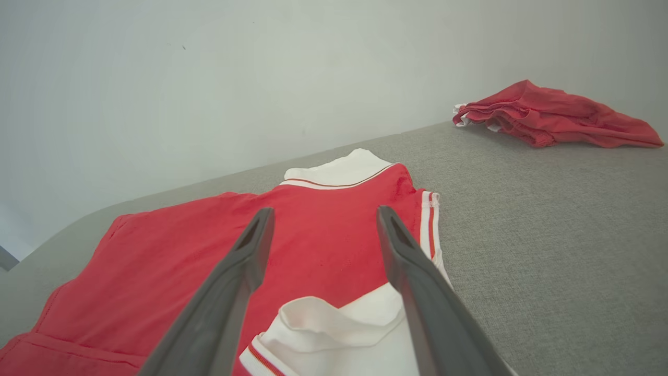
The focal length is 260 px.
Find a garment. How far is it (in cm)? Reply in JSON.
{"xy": [548, 116], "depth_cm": 27.4}
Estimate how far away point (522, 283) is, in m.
0.17
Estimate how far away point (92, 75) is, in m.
0.57
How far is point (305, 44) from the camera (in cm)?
53.5
